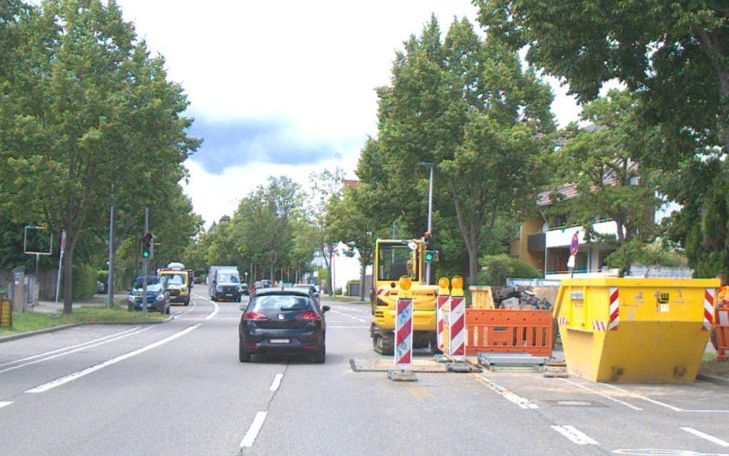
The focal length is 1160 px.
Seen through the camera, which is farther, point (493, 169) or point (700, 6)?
point (493, 169)

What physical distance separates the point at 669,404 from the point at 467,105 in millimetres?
34048

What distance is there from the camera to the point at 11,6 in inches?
788

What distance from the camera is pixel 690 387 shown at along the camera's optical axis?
1831 centimetres

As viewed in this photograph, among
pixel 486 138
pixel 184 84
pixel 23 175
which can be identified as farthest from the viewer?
pixel 486 138

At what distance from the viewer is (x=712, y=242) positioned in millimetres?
31169

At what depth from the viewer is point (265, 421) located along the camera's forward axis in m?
13.1

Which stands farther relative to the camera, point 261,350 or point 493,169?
point 493,169

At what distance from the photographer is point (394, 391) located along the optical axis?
16961 millimetres

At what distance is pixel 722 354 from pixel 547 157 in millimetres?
25526

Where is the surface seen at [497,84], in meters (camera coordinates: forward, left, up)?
(49.09, -5.56, 5.71)

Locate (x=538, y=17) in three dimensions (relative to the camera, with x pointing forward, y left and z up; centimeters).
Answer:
(1886, -278, 322)

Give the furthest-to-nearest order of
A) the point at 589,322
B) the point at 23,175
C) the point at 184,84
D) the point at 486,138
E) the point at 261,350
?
the point at 486,138, the point at 184,84, the point at 23,175, the point at 261,350, the point at 589,322

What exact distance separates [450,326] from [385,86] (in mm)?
29090

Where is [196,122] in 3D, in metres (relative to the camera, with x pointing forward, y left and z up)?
(43.83, 6.36, 3.82)

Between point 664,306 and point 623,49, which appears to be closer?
point 664,306

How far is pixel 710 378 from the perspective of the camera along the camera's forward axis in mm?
19764

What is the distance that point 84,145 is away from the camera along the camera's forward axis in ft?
127

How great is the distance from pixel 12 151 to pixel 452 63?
20462 mm

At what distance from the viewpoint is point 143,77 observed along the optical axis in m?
42.7

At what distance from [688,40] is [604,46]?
3.10 metres

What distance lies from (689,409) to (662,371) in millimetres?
4457

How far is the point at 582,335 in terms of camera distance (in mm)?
20465
